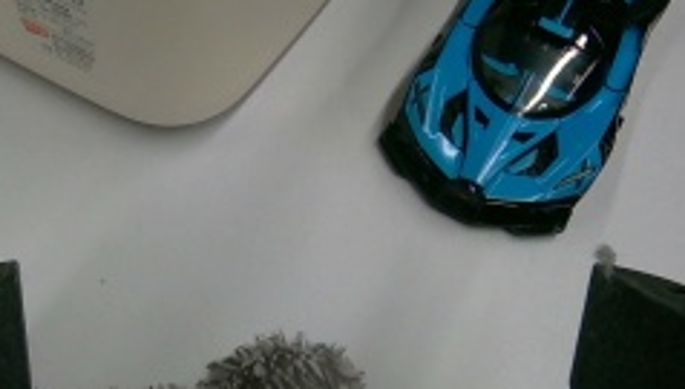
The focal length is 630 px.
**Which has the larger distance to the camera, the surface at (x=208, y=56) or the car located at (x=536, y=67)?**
the car located at (x=536, y=67)

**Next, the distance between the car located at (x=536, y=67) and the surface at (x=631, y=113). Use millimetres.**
57 mm

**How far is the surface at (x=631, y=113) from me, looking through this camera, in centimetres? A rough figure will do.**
26 cm

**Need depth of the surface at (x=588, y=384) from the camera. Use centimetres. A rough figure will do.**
10 cm

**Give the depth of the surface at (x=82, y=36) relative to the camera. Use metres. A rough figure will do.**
0.18 m

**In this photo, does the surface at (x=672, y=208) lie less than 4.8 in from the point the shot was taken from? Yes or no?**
no

